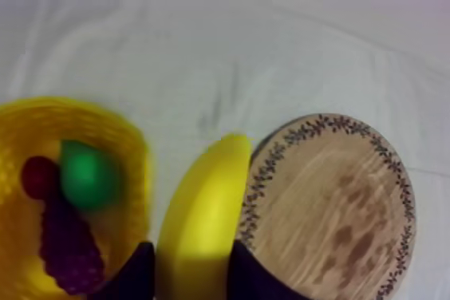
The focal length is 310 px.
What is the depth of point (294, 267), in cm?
40.1
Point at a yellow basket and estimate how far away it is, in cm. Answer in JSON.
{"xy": [19, 132], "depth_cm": 31.1}
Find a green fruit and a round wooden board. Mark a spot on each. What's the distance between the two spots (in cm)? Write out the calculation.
Green fruit: at (90, 175), depth ≈ 32.2 cm
Round wooden board: at (326, 227), depth ≈ 40.6 cm
Offset in the image plane ≈ 32.1 cm
Depth offset = 40.6 − 32.2 = 8.4 cm
Straight-line distance = √(offset in the image plane² + depth offset²) = √(32.1² + 8.4²) = 33.2 cm
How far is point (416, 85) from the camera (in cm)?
48.2
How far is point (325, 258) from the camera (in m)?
0.397
